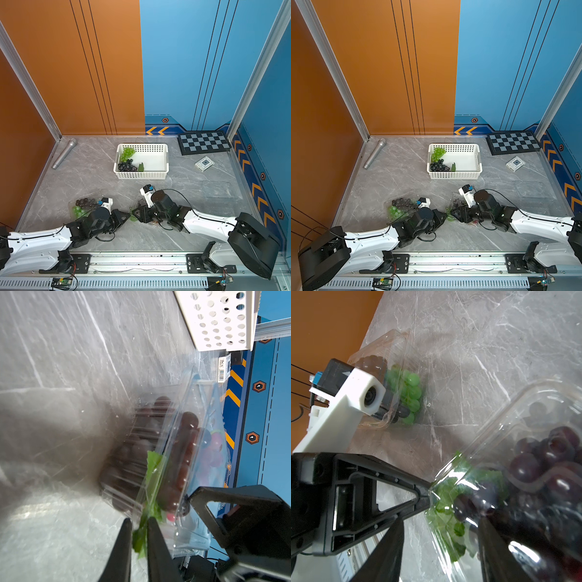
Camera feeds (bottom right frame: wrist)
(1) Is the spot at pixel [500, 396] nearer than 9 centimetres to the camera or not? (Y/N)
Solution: N.
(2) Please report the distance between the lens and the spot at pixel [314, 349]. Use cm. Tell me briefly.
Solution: The depth of the spot at pixel [314, 349] is 49.4 centimetres.
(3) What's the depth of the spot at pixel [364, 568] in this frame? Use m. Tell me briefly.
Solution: In this image, the depth of the spot at pixel [364, 568] is roughly 0.064 metres.
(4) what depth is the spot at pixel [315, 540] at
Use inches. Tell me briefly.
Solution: Looking through the camera, the spot at pixel [315, 540] is about 4.6 inches away.
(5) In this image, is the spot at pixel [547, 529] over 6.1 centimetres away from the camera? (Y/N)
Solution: Y.
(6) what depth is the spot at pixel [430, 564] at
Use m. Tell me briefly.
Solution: From where the picture was taken, the spot at pixel [430, 564] is about 0.192 metres away.
